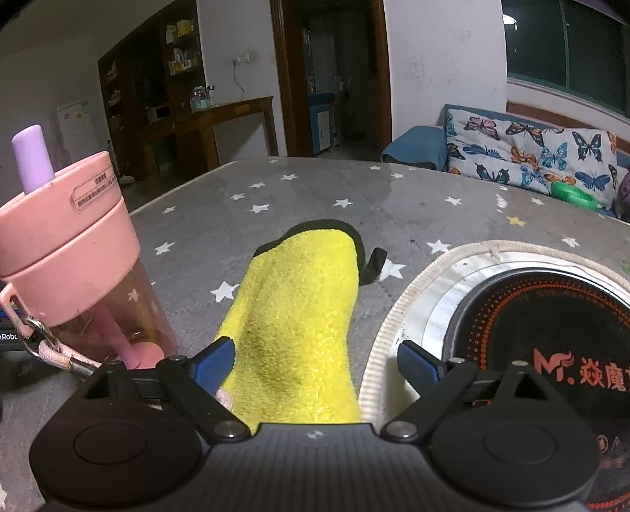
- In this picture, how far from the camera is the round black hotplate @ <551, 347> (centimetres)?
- Close to 14.4 centimeters.
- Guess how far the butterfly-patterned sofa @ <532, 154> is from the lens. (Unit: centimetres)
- Estimated at 117.4 centimeters.
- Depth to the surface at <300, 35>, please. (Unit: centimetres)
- Its depth is about 178.2 centimeters.
